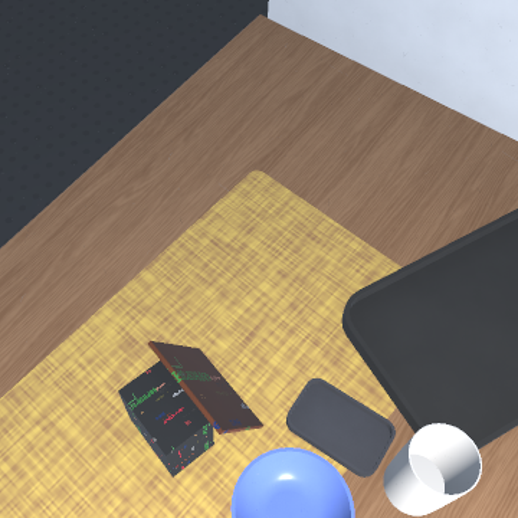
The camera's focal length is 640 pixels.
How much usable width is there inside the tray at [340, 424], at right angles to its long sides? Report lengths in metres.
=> approximately 0.048 m
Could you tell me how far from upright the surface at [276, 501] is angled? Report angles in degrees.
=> approximately 90°
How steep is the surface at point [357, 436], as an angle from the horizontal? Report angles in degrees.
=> approximately 0°
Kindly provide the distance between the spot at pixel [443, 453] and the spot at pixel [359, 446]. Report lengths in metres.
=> approximately 0.071 m
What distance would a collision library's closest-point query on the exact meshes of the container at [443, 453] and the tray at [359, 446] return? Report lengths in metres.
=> approximately 0.006 m
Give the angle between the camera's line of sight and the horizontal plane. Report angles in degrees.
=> approximately 59°
